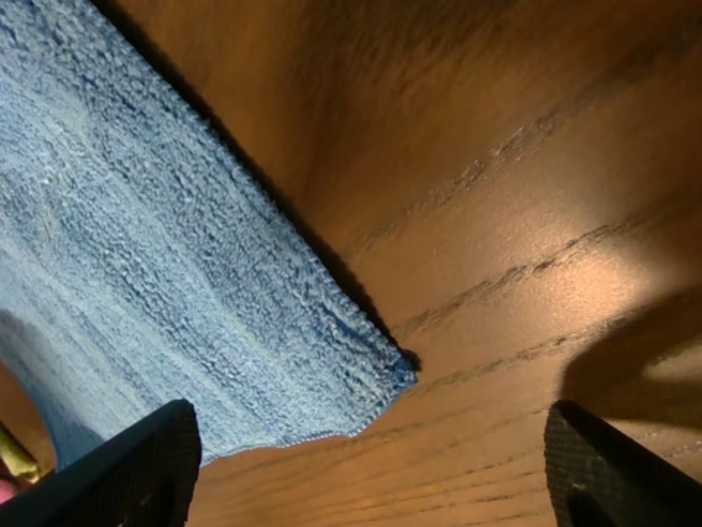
The fingertips will meet the blue cloth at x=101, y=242 after a gripper-frame move of 8.9 cm to the left, 1.1 cm up and 7.4 cm forward.
